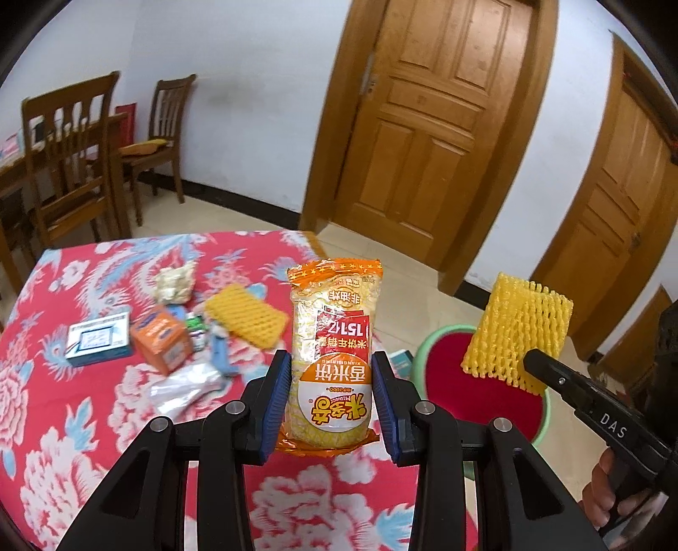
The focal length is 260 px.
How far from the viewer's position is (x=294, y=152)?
4.142 feet

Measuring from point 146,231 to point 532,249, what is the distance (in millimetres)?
2188

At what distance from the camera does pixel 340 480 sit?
0.183 metres

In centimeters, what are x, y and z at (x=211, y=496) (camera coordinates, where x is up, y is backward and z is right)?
(-4.7, -4.1, -2.8)

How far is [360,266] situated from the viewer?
0.449 feet

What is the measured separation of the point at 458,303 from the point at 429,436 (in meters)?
1.474

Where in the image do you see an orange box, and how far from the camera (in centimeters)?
(160, 341), 19.4 centimeters

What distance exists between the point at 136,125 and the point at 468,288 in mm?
2660

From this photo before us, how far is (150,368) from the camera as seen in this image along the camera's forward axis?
0.214 metres

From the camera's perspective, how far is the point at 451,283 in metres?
1.366

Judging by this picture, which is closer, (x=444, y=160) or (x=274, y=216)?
(x=444, y=160)

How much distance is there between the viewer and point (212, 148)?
1382mm

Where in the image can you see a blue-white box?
[99, 338]

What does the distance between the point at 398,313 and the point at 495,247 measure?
0.631 metres

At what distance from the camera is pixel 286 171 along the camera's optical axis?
52.96 inches

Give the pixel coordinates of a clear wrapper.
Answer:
[186, 388]

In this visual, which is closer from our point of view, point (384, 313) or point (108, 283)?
point (108, 283)

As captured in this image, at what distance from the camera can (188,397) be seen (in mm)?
190

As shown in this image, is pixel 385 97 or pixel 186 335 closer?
pixel 186 335

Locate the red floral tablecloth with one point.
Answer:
(63, 403)

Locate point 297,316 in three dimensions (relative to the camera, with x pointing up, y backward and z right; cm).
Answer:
(-1.2, -11.8, -1.6)

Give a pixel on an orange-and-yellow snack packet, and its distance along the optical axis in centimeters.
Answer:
[333,338], 11.3 centimeters
